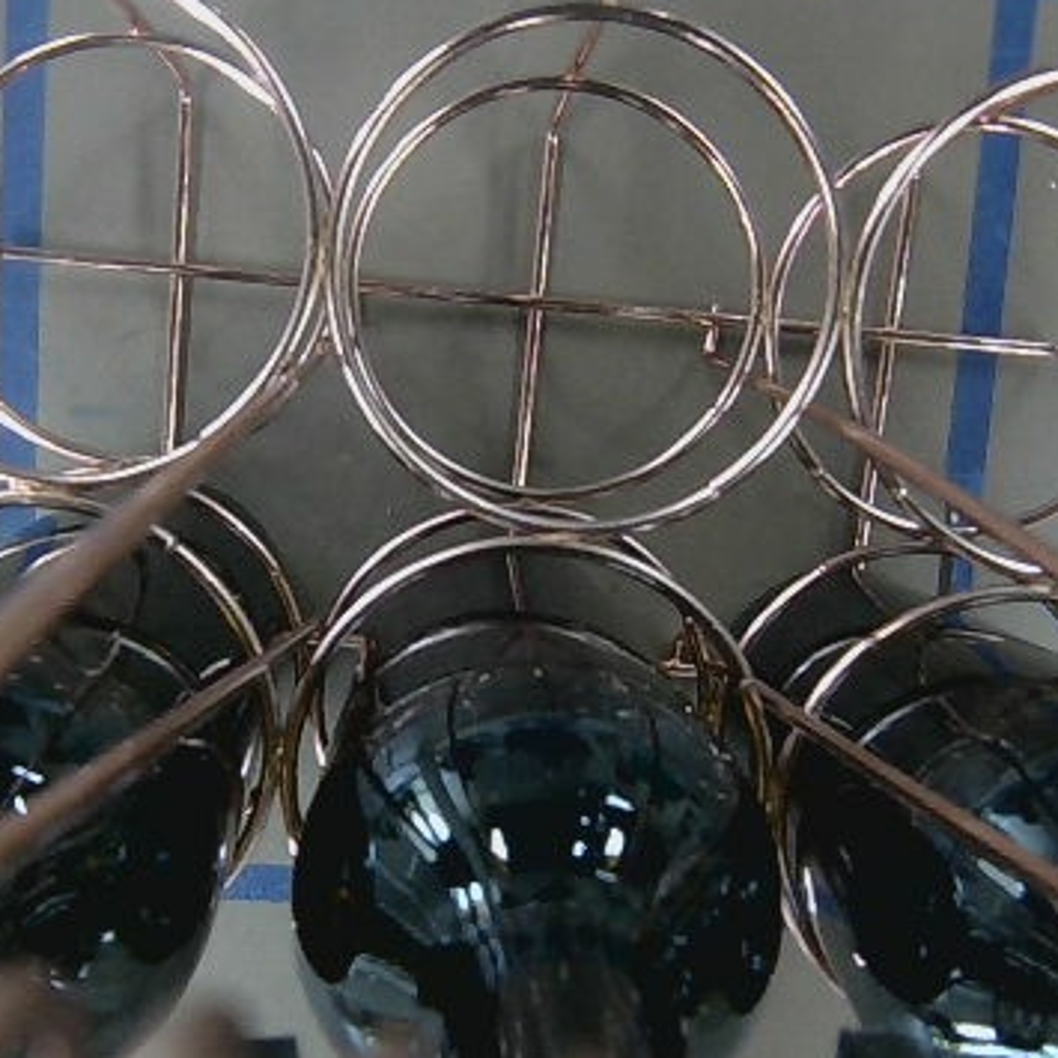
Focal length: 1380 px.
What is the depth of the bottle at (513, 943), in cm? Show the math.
Actual size ≈ 6.1 cm
Opposite edges: (371, 1033), (752, 794)
Apparent size = √((752 − 371)² + (1033 − 794)²) = 450 px
Distance from the camera = focal length × actual size ÷ apparent size = 1380 × 6.1 ÷ 450 = 18.7 cm
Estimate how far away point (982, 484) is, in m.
0.348
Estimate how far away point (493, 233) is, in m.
0.335
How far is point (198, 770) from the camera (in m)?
0.203
